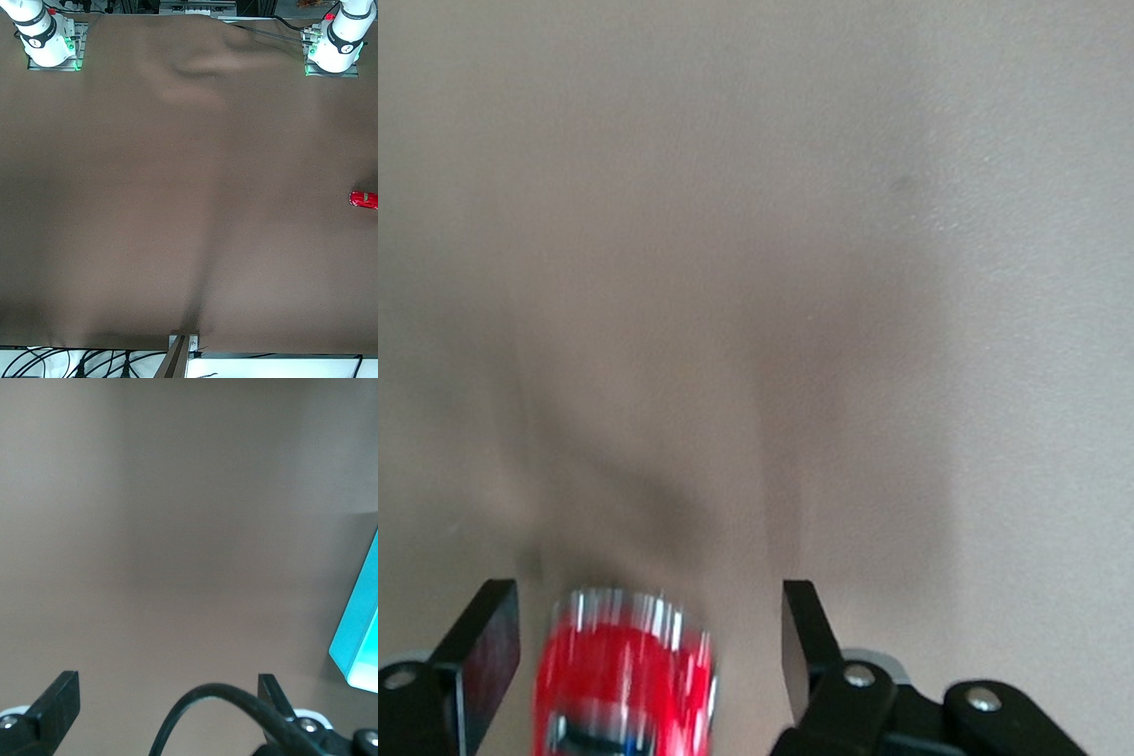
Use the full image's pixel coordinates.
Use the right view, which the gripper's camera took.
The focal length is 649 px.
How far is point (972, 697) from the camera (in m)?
0.103
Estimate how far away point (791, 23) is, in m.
0.137
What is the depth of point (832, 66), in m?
0.137
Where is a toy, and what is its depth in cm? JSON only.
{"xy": [627, 679], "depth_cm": 16.0}
